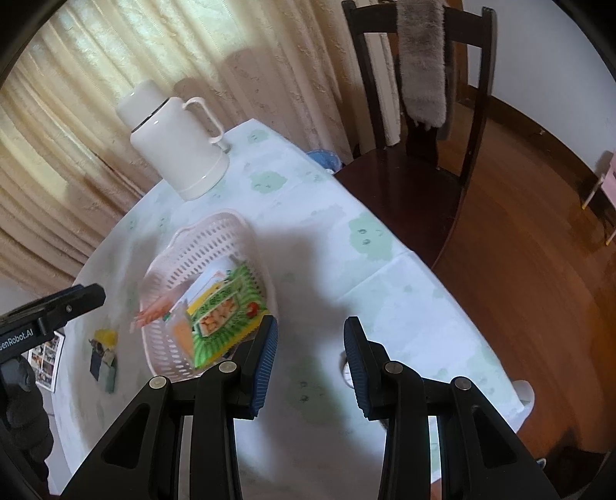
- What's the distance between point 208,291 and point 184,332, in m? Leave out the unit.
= 0.050
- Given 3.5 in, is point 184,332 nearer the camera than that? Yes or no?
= No.
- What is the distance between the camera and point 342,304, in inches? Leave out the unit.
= 9.1
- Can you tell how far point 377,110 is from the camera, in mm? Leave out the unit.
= 643
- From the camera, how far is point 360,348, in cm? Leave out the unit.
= 8.9
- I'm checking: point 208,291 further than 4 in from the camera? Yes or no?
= Yes.
